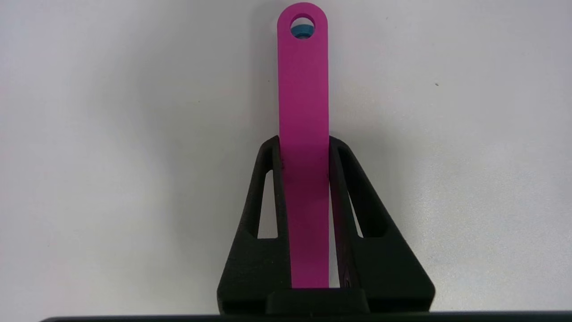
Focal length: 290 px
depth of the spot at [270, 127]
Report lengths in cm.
13.8 centimeters
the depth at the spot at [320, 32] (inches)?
4.3 inches
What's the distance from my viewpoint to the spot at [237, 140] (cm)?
14.0 centimeters
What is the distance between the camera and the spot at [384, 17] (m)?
0.130 meters
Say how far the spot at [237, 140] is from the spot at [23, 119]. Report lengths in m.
0.110 meters
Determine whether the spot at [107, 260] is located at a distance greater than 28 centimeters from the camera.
no
